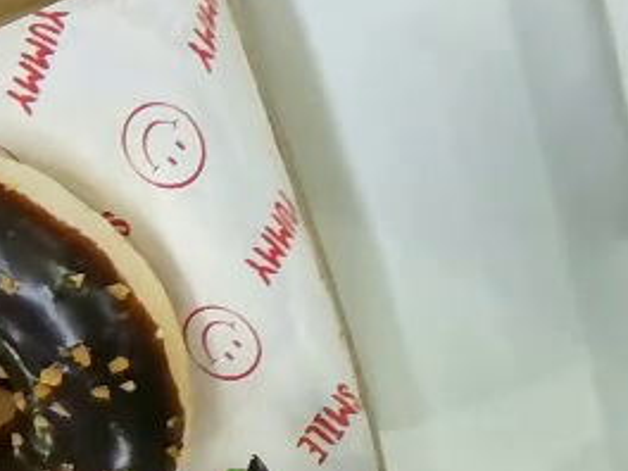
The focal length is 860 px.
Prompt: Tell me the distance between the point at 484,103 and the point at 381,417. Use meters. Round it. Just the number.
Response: 0.07

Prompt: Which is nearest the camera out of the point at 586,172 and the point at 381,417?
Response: point at 586,172

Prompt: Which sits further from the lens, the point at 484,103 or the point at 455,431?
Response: point at 455,431

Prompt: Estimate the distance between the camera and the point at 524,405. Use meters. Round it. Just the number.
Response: 0.17

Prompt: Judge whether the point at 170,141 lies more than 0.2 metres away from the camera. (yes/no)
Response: no

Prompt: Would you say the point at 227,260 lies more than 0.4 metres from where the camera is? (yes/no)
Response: no

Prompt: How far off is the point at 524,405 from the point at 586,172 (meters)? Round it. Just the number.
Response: 0.05

